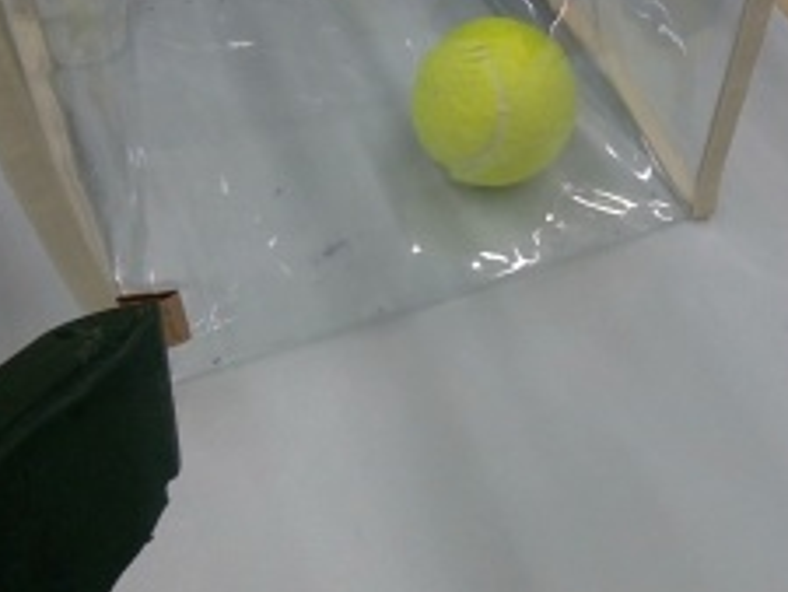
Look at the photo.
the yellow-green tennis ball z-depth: 11.1 in.
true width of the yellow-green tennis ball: 2.5 in.
